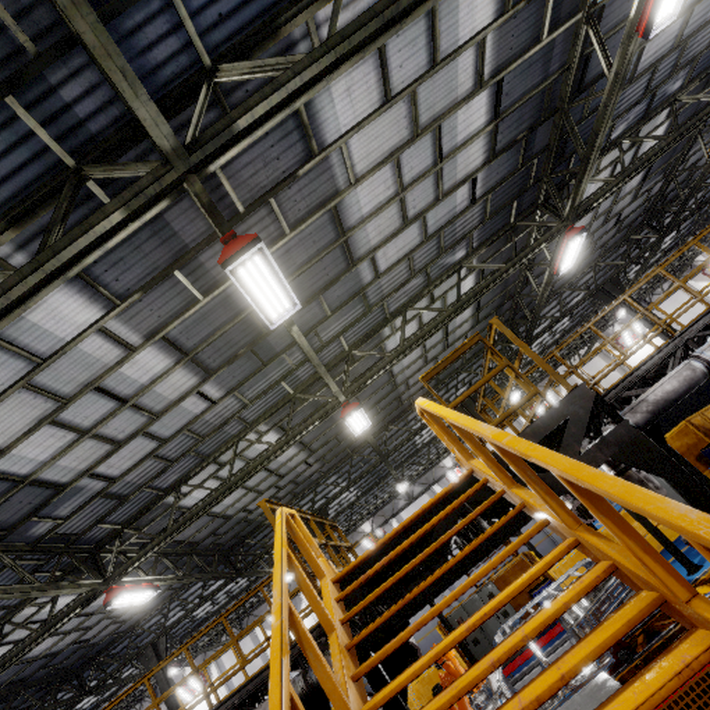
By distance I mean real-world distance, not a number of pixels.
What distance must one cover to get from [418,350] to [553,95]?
7.76 m

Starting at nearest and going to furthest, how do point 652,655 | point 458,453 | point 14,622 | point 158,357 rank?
1. point 458,453
2. point 158,357
3. point 652,655
4. point 14,622

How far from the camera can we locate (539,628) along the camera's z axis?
110 inches

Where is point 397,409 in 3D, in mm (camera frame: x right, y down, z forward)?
(1712, 2327, 18395)

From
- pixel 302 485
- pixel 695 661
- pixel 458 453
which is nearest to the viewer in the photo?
pixel 695 661

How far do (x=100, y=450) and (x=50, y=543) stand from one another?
11.0ft

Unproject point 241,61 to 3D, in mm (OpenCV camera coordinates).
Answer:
(-1273, -3228, 5095)

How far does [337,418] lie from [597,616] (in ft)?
29.2

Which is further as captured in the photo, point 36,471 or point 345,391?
point 345,391

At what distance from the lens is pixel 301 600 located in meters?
30.3

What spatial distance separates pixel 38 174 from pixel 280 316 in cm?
333

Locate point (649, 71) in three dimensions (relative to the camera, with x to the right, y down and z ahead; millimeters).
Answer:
(7124, -6839, 11632)

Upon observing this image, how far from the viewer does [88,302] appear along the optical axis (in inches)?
249

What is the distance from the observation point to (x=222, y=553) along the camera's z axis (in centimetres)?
1730

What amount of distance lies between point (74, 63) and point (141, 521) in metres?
10.9

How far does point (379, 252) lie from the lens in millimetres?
9901

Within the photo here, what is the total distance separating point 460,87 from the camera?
801 cm

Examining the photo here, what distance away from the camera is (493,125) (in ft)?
30.2

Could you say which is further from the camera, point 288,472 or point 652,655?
point 288,472

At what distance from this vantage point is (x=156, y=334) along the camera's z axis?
24.5 ft

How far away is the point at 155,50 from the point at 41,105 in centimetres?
130

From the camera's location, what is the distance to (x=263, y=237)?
24.8ft

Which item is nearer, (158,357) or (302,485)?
(158,357)
